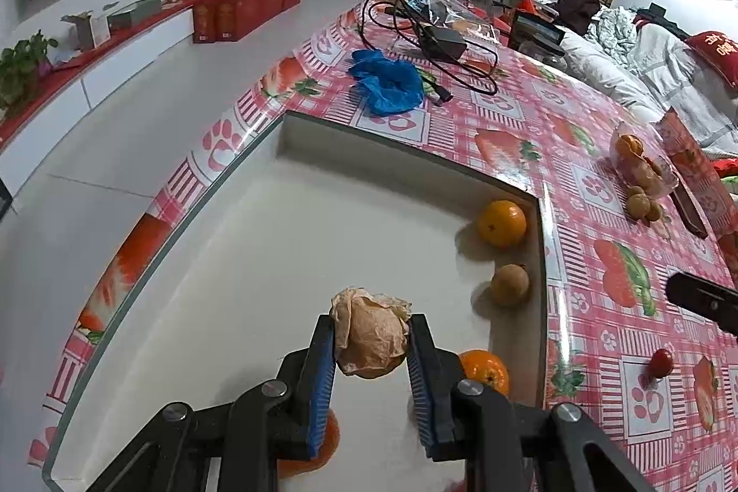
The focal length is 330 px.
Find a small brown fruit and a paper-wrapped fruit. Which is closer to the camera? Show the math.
Small brown fruit: pixel (511, 282), depth ≈ 18.9 cm
Paper-wrapped fruit: pixel (370, 342), depth ≈ 10.0 cm
Comparison: 10.0 < 18.9
Answer: paper-wrapped fruit
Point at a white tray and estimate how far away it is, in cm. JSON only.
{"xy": [322, 208], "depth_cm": 22.5}
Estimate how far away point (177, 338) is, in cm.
15.3
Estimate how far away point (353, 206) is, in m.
0.231
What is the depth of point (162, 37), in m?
1.302
